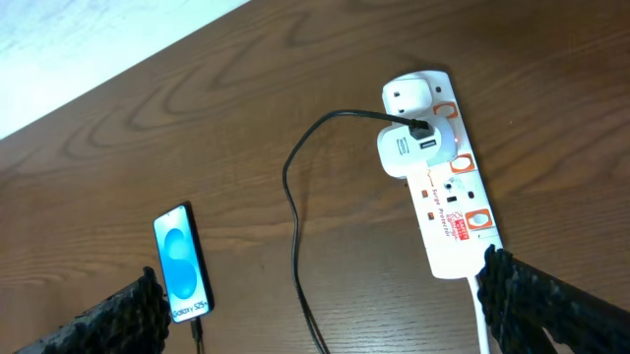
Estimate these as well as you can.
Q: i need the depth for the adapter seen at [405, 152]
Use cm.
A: 29.2 centimeters
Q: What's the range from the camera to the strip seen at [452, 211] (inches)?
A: 11.7 inches
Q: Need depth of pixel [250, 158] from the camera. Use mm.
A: 436 millimeters
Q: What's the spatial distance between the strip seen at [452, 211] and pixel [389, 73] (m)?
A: 0.172 meters
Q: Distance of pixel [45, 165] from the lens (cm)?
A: 66.0 centimeters
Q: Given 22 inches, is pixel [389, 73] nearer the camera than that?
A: yes
